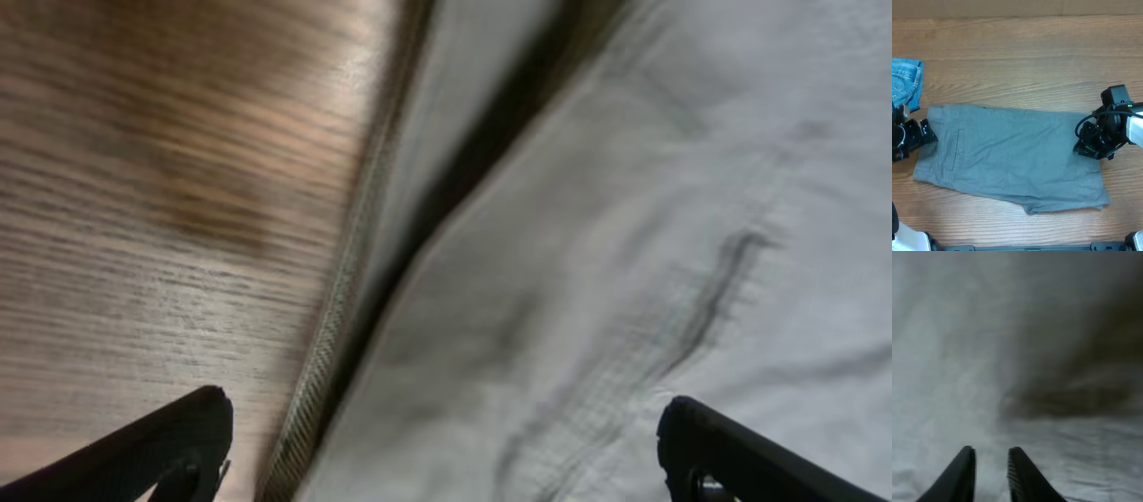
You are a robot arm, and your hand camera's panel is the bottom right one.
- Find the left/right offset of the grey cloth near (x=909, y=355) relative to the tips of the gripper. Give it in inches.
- left: 2.0 in
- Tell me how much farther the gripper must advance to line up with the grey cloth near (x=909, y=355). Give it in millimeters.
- around 59 mm
